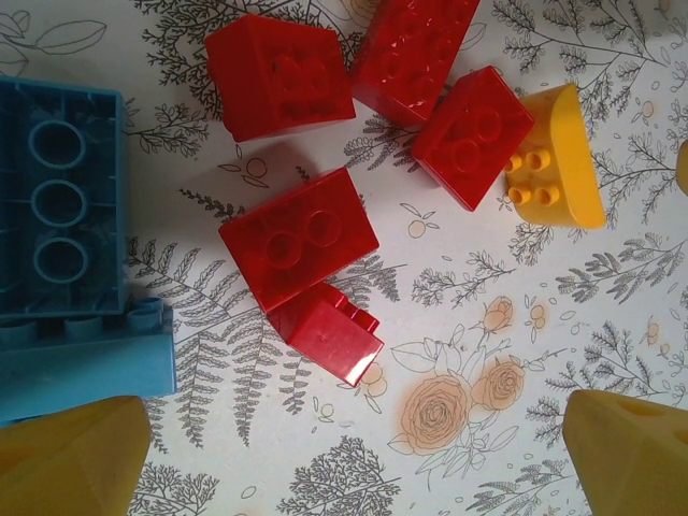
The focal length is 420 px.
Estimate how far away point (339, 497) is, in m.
0.188
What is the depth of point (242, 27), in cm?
11.8
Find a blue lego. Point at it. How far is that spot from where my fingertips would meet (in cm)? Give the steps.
Where the fingertips would meet: at (355, 411), depth ~ 9.4 cm
Blue lego: at (60, 131), depth ~ 11.6 cm
Ahead = object depth - fingertip depth = 11.6 - 9.4 = 2.2 cm
Right of the fingertips ~ -8.2 cm
Down from the fingertips ~ -7.0 cm
Total distance = sqrt(ahead**2 + right**2 + down**2) = sqrt(2.2**2 + (-8.2)**2 + (-7.0)**2) = 11.0 cm
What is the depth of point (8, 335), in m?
0.110
